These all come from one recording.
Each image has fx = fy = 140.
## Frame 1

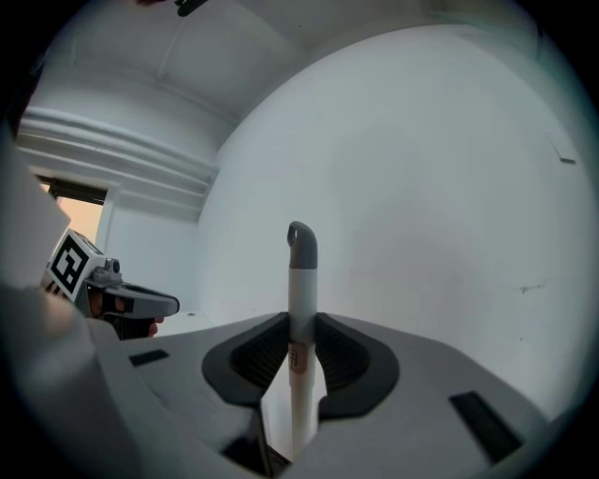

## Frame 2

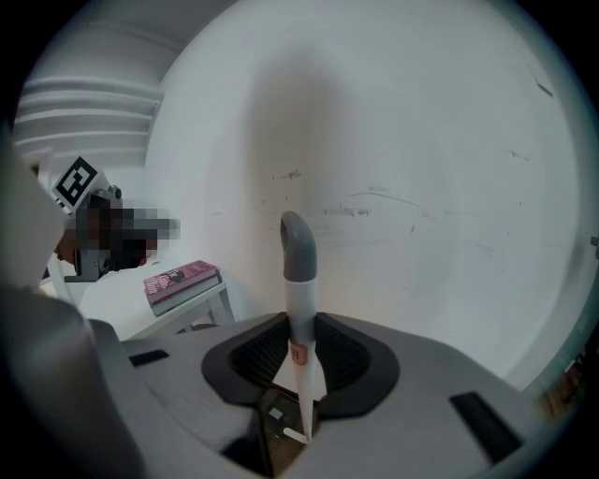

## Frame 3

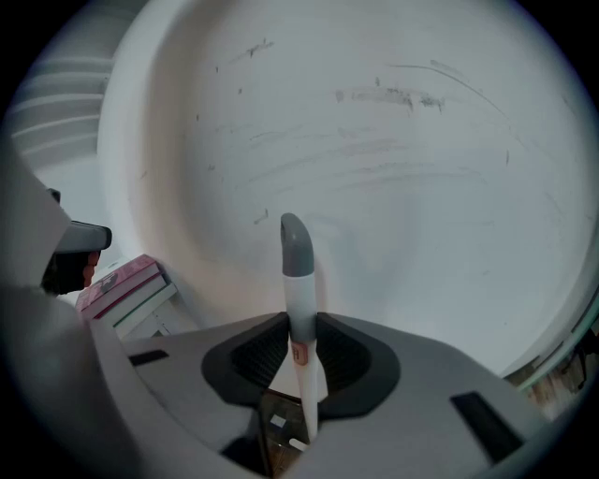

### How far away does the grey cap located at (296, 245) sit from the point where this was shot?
Depth: 9.1 centimetres.

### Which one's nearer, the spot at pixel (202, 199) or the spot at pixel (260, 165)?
The spot at pixel (260, 165), it seems.

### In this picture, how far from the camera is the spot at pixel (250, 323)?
8.4 centimetres or so.

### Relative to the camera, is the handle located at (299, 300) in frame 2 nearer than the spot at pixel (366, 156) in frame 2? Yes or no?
Yes

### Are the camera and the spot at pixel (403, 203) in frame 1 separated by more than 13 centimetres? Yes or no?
Yes

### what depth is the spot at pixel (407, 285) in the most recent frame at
Estimated at 11.2 centimetres.

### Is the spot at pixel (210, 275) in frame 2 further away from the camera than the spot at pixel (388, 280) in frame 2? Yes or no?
Yes

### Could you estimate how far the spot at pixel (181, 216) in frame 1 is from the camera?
121.3 centimetres or so.

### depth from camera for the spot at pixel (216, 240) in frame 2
It's about 43.8 centimetres away.

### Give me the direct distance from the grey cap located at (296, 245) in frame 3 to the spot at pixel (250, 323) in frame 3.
The distance is about 6.1 centimetres.

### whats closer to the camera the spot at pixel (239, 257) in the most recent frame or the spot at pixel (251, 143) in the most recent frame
The spot at pixel (251, 143) in the most recent frame sits closer.

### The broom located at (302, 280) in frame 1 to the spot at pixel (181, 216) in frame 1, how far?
That's roughly 169.3 centimetres.

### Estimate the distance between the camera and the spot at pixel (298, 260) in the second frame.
I'd estimate 9.2 centimetres.

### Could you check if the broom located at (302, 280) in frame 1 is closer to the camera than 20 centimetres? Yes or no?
Yes

